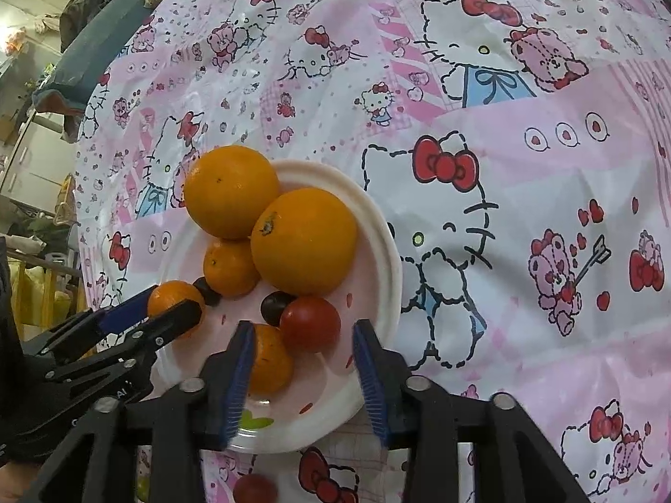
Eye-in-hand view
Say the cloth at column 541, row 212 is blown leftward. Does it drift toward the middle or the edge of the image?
The middle
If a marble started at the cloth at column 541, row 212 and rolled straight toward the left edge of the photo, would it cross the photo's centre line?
Yes
